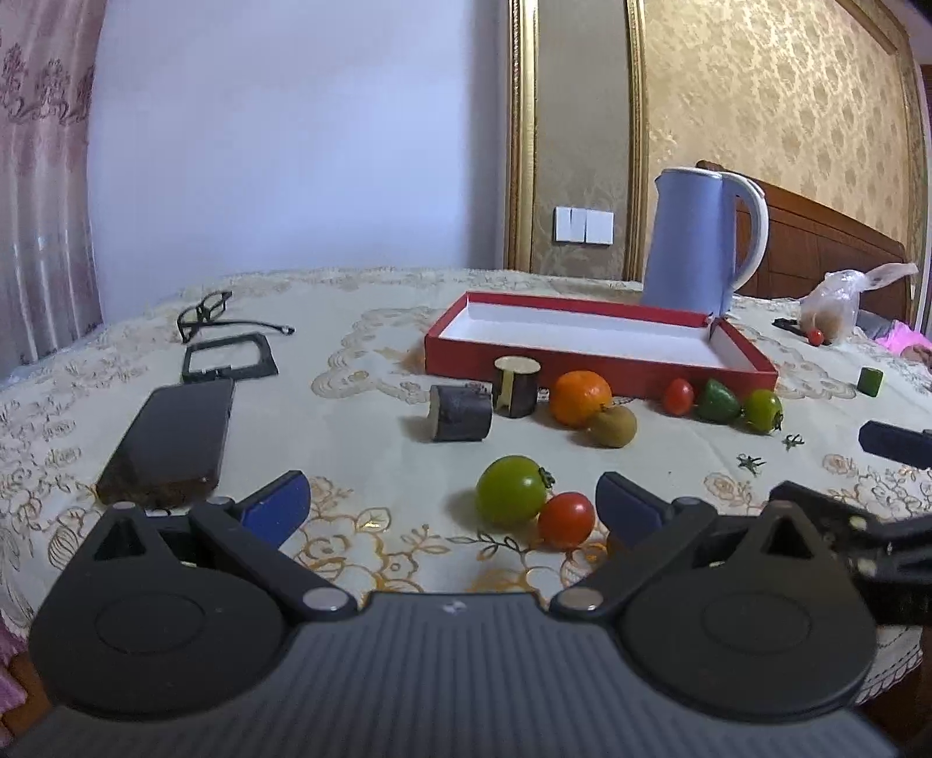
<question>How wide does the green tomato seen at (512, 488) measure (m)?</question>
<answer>Something like 0.032 m.</answer>
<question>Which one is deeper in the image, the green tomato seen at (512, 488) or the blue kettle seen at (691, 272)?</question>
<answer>The blue kettle, it's more distant.</answer>
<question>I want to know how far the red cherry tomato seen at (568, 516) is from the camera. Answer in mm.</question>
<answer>Roughly 177 mm.</answer>
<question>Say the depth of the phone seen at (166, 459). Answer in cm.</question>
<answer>The camera is 21.0 cm from the phone seen at (166, 459).</answer>
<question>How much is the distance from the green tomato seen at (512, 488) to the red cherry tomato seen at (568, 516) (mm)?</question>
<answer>Close to 28 mm.</answer>
